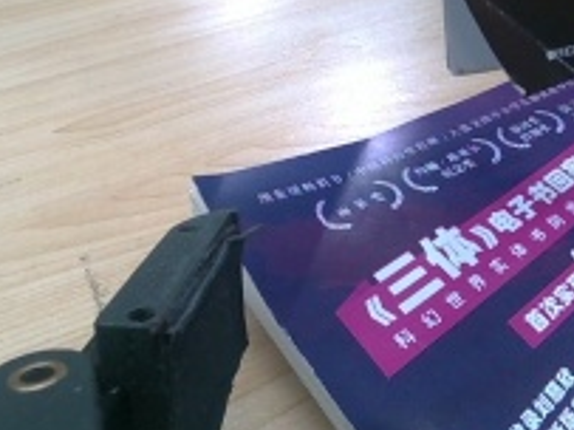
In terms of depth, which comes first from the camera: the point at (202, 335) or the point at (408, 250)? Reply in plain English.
For the point at (202, 335) versus the point at (408, 250), closer to the camera is the point at (202, 335).

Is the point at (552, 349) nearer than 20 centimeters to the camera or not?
Yes.

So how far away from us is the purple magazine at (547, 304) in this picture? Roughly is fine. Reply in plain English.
The distance from the camera to the purple magazine at (547, 304) is 16 centimeters.

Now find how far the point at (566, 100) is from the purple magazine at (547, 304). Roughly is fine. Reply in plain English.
From the purple magazine at (547, 304) to the point at (566, 100) it is 11 centimeters.

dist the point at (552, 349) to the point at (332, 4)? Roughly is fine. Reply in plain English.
A straight line from the point at (552, 349) to the point at (332, 4) would be 27 centimeters long.

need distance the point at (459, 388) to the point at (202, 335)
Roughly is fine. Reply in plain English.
Measured point to point, the point at (459, 388) and the point at (202, 335) are 9 centimeters apart.

